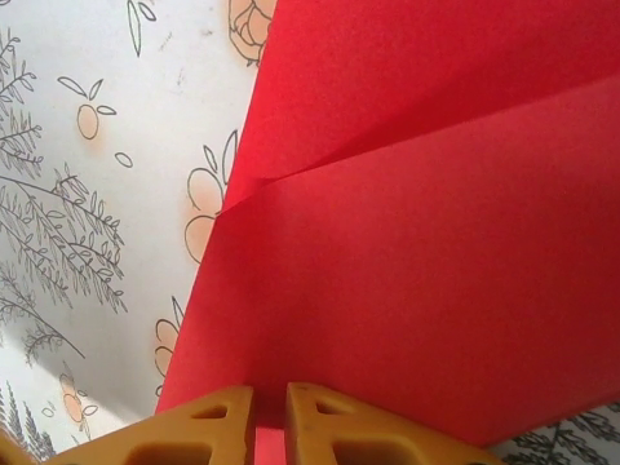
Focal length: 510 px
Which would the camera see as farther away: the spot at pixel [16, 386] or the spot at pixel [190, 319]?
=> That's the spot at pixel [16, 386].
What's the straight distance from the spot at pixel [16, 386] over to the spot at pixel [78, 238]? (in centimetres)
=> About 9.3 cm.
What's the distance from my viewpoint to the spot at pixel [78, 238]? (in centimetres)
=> Depth: 12.7 cm.
